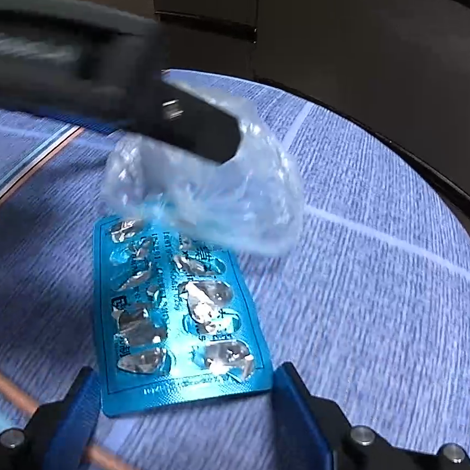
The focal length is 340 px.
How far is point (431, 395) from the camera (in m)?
0.112
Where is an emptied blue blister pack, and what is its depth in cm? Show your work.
Location: (181, 315)
Endpoints: (94, 318), (252, 301)
Span in pixels = sqrt((252 - 94)**2 + (318 - 301)**2) = 159 px
Actual span ~ 6.2 cm
Depth = focal length * actual span / span in pixels = 340 * 6.2 / 159 = 13.3 cm
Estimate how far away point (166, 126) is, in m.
0.080
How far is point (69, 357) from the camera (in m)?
0.132
